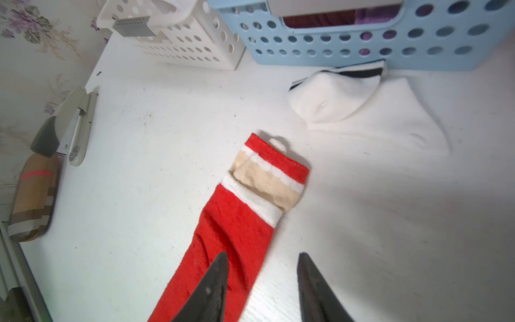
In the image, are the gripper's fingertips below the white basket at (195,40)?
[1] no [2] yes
2
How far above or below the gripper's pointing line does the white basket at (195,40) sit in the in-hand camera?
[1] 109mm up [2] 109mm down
1
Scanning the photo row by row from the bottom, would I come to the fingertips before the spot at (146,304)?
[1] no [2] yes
1
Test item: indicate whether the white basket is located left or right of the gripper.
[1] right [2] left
2
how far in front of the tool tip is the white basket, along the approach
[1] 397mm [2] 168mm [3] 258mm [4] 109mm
2
